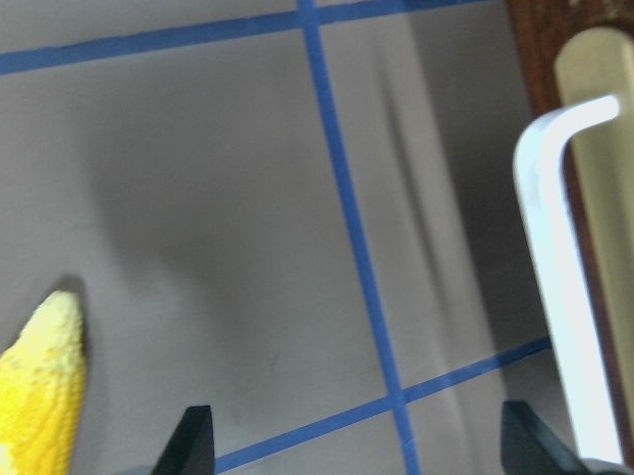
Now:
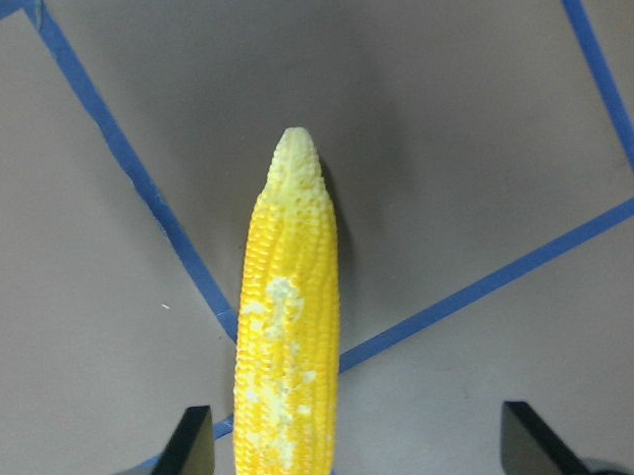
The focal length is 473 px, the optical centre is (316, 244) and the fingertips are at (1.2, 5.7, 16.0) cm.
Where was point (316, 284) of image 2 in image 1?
[35, 456]
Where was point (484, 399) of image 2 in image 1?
out of view
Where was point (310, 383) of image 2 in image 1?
out of view
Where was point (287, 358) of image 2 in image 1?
out of view
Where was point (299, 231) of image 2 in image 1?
[30, 401]
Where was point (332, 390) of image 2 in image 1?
out of view
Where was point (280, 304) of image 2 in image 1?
out of view
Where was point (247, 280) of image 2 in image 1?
out of view
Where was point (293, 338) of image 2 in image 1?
out of view
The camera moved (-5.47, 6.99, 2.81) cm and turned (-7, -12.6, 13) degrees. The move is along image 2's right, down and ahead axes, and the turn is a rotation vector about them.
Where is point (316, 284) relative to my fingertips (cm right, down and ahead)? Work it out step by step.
Same point in image 1: (35, 456)
Lens distortion: small
Without the rotation = (35, 456) rotated by (7, 12.6, -13) degrees = (210, 414)
Shift in y = 414 - 284 = 130 px
Pixels from centre = 414 - 244 = 170 px
Depth = (focal length * move down - pixels from centre * move ahead) / shift = (473 * 6.99 - 170 * 2.81) / 130 = (3306.27 - 477.7) / 130 = 2828.57 / 130 = 21.8 cm
Right of the camera = (x - centre x) * depth / focal length = (316 - 316) * 21.8 / 473 = 0.0 cm
Down from the camera = (y - centre y) * depth / focal length = (284 - 244) * 21.8 / 473 = 1.8 cm
Offset = (right, down, depth) - fingertips = (0.0, 1.8, 21.8) - (1.2, 5.7, 16.0) = (-1.2, -3.9, 5.8) cm
Between the fingers? no
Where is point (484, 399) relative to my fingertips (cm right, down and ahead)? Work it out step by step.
Same point in image 1: out of view, so can't triangulate
Estimated depth ~ 27.8 cm
Right of the camera = (x - centre x) * depth / focal length = (484 - 316) * 27.8 / 473 = 9.9 cm
Down from the camera = (y - centre y) * depth / focal length = (399 - 244) * 27.8 / 473 = 9.1 cm
Offset = (right, down, depth) - fingertips = (9.9, 9.1, 27.8) - (1.2, 5.7, 16.0) = (8.7, 3.4, 11.8) cm
Between the fingers? no
